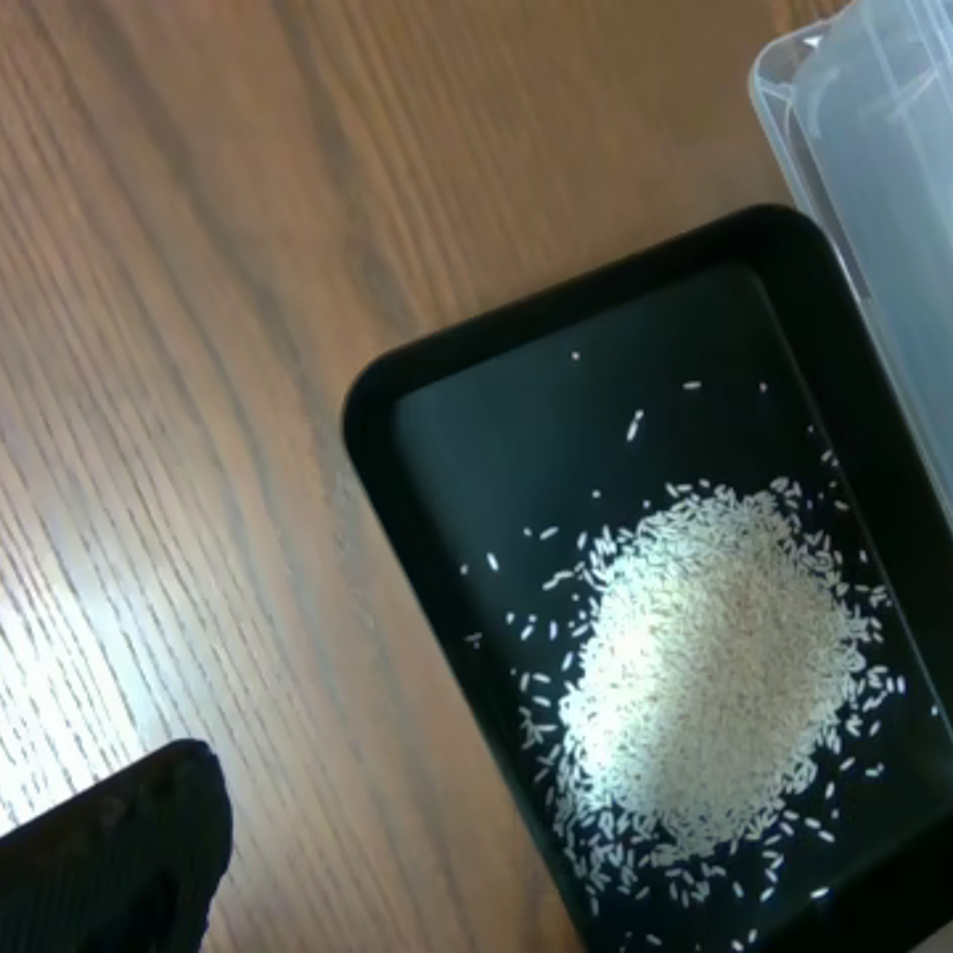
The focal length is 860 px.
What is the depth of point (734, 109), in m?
0.342
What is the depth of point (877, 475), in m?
0.339
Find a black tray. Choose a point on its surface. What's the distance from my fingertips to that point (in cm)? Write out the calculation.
Where the fingertips would meet: pixel (599, 783), depth: about 9.5 cm
Black tray: pixel (485, 419), depth: about 31.1 cm
Forward = object depth - fingertip depth = 31.1 - 9.5 = 21.6 cm
Right of the fingertips: about -4.3 cm
Down from the fingertips: about -5.5 cm
Distance = sqrt(forward^2 + right^2 + down^2) = sqrt(21.6^2 + (-4.3)^2 + (-5.5)^2) = 22.7 cm
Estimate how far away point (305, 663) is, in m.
0.293
